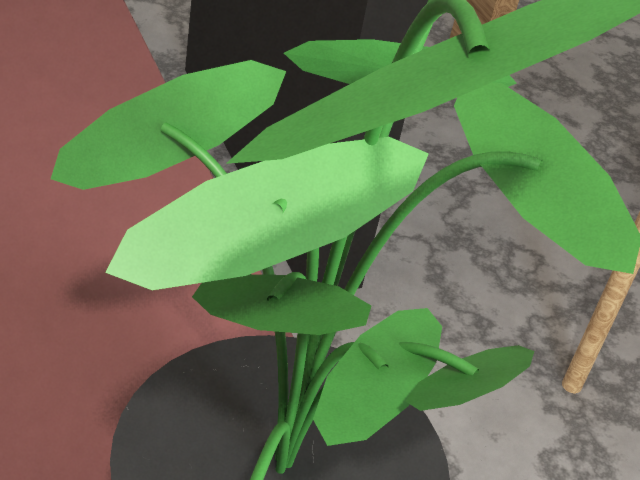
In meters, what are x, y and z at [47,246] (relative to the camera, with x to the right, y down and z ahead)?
(-0.174, 0.004, 0.710)

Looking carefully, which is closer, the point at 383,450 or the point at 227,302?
the point at 227,302

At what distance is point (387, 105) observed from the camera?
7.58 inches

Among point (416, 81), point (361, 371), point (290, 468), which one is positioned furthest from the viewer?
point (290, 468)

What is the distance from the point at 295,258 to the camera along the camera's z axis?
158.8cm

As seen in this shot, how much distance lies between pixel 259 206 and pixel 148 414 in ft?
0.630

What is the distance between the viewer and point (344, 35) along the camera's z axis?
52.33 inches

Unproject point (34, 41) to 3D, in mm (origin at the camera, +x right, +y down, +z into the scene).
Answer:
(-226, -157, 880)

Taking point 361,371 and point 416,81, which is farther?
point 361,371

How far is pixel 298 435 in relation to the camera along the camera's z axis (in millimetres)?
438

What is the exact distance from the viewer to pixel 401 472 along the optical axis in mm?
462

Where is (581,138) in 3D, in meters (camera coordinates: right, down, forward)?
(0.470, -0.182, 1.994)

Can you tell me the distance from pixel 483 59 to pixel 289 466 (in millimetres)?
290

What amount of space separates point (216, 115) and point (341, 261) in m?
0.067

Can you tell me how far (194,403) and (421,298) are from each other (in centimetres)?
116.2

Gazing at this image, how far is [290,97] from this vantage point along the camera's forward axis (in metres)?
1.516

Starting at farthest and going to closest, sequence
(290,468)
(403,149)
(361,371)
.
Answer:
(290,468), (361,371), (403,149)

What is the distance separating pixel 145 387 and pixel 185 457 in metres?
0.040

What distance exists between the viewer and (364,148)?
0.312 meters

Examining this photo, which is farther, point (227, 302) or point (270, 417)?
point (270, 417)

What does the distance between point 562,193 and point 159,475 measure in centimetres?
21.4

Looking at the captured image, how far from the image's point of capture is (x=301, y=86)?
1475 mm

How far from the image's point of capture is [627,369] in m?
1.573
